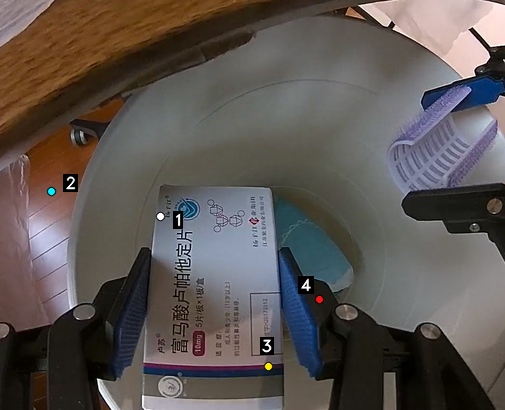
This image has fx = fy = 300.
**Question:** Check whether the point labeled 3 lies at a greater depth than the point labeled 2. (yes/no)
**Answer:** no

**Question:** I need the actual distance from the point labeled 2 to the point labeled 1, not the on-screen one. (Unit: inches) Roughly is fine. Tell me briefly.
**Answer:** Just about 46 in.

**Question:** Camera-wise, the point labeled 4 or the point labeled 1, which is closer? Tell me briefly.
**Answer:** Closer: the point labeled 4

